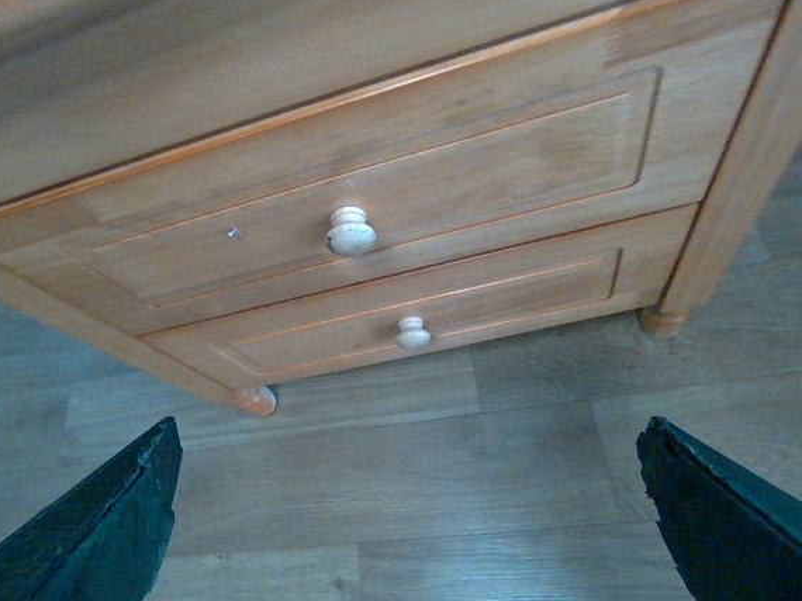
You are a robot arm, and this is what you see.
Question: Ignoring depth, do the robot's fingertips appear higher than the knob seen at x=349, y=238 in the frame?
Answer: No

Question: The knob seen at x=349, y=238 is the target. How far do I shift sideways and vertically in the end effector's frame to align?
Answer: Left 1.0 cm and down 3.9 cm

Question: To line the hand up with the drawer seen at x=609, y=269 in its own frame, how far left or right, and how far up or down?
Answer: Right 16.3 cm and down 9.6 cm

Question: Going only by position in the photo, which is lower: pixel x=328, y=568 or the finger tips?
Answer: Pixel x=328, y=568

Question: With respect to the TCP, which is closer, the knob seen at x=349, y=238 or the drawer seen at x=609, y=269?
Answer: The knob

